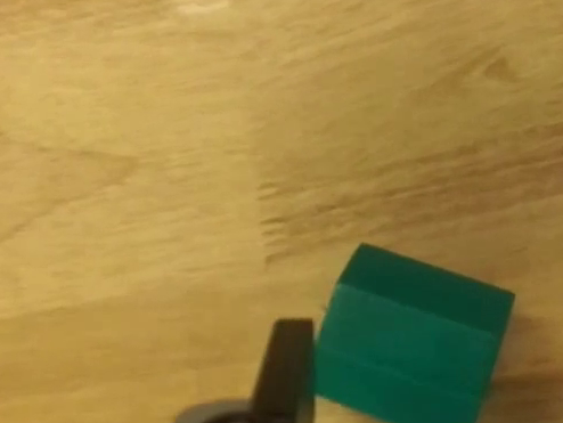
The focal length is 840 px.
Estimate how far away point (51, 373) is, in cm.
22.8
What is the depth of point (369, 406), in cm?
18.4
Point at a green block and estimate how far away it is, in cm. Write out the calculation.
Position in the image: (414, 326)
Endpoints: (326, 316), (491, 371)
Size in the image = √((491 − 326)² + (371 − 316)²) = 174 px
Actual size ≈ 3.7 cm
Distance = focal length × actual size ÷ size in the image = 840 × 3.7 ÷ 174 = 17.9 cm
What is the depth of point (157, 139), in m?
0.23
